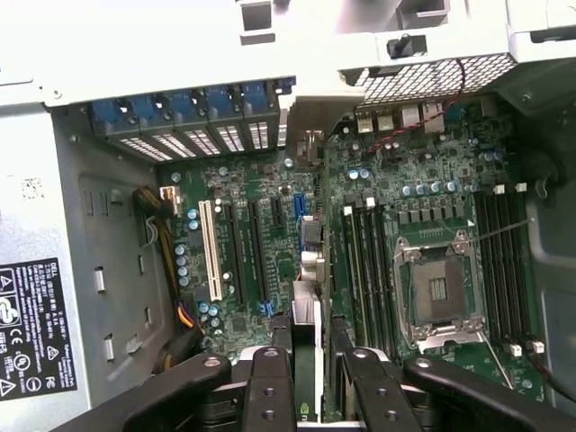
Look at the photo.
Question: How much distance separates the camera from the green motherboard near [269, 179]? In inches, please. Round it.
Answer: Roughly 12 inches.

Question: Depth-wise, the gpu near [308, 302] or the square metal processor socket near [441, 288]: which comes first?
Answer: The gpu.

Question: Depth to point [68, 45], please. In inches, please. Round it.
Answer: Its depth is about 12 inches.

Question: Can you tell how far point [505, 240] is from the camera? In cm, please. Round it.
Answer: About 32 centimeters from the camera.

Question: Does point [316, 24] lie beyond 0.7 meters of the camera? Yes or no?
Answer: No.

